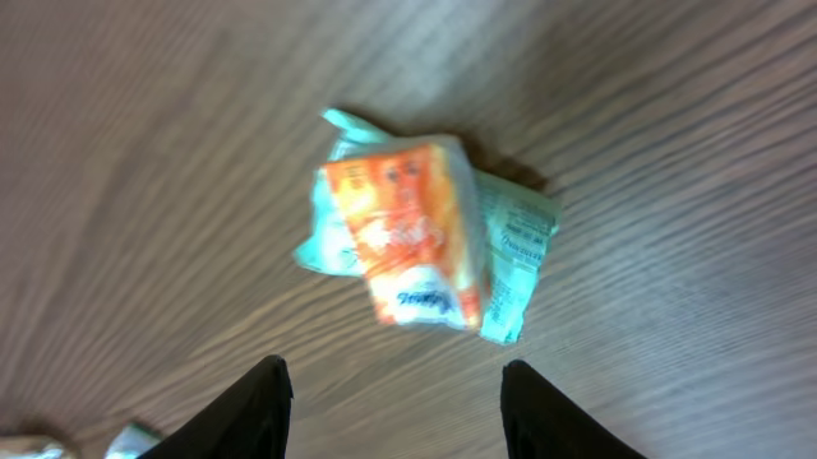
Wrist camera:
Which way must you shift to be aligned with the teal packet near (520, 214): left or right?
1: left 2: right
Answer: 2
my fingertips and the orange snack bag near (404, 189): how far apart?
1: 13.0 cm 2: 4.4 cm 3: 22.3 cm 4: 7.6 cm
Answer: 4
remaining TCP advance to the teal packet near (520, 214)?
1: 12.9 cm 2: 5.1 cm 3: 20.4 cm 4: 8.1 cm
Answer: 4
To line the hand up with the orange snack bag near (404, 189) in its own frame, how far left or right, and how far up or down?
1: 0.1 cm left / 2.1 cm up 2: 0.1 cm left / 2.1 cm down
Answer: 1
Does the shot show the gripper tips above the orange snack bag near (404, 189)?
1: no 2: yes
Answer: 1
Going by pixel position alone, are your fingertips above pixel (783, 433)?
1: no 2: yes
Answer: 2
